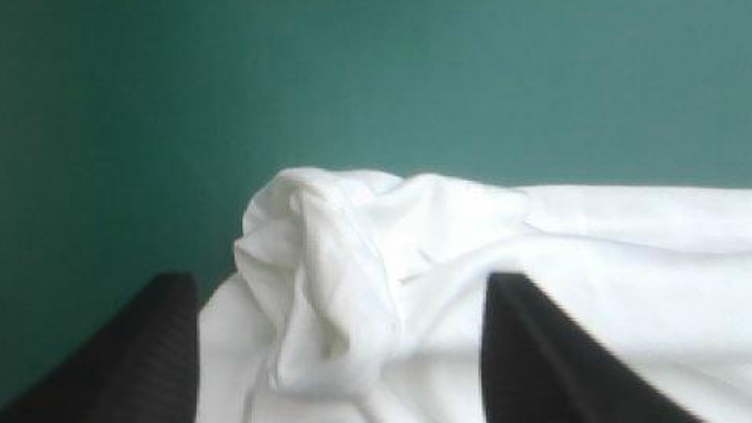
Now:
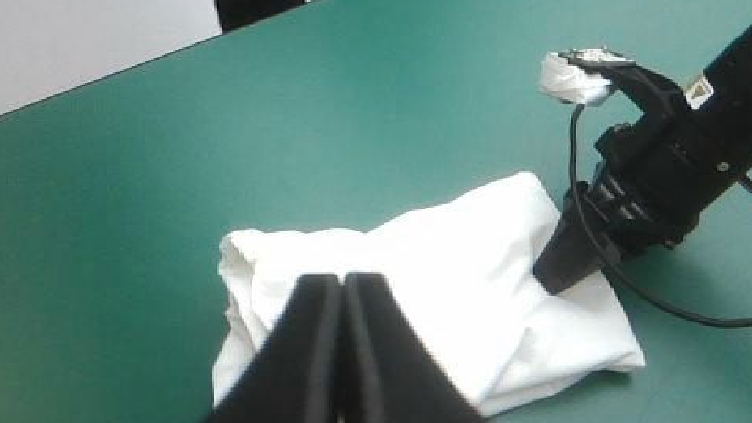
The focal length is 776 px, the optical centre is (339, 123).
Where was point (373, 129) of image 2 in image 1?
out of view
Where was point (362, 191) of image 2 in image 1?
[552, 92]
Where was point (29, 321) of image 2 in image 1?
out of view
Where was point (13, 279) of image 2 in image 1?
out of view
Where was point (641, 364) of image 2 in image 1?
out of view
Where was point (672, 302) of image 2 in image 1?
out of view
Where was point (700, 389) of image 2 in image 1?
out of view
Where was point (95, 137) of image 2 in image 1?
out of view
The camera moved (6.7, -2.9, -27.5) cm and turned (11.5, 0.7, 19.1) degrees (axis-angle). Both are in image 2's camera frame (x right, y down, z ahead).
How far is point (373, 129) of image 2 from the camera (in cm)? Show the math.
Same point in image 1: out of view, so can't triangulate
Depth by eye ≈ 62.4 cm
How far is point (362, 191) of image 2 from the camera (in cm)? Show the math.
Same point in image 1: (552, 92)
Lens distortion: small
Without the rotation = (552, 92) rotated by (-11.5, -0.7, -19.1) degrees = (547, 179)
Shift in x = 547 - 362 = 185 px
Pixels from centre = 547 - 339 = 208 px
Depth = (focal length * move right - pixels from centre * move ahead) / shift = (776 * 6.7 - 208 * (-27.5)) / 185 = (5199.2 - (-5720)) / 185 = 10919.2 / 185 = 59.0 cm
